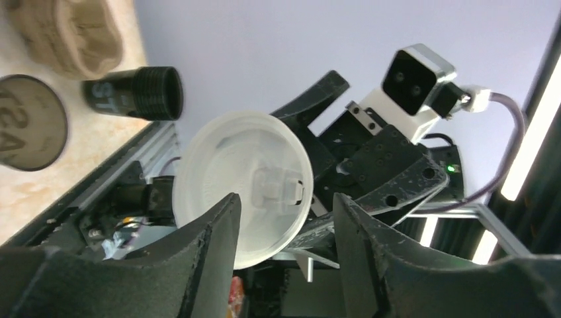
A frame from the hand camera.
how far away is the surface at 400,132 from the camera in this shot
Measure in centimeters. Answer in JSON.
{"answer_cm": 23.2}
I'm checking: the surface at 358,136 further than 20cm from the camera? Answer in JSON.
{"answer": true}
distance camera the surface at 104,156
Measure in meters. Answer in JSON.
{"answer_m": 0.513}
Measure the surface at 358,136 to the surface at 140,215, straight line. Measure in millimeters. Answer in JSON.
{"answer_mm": 446}
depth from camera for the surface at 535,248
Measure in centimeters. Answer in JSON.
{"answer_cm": 209.3}
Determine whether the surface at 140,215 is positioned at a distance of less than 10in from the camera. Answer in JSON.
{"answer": false}
